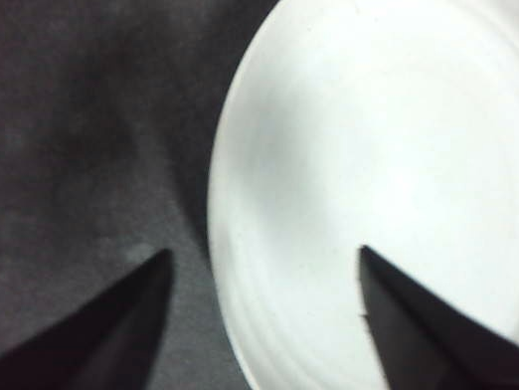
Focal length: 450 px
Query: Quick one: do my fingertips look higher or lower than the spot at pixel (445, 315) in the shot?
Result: Higher.
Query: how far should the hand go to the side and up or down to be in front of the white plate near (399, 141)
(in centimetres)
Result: Right 5.7cm, up 0.6cm.
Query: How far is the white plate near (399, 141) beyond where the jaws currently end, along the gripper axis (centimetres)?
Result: 8.2cm.
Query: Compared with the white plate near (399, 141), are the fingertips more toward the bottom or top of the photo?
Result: Bottom.
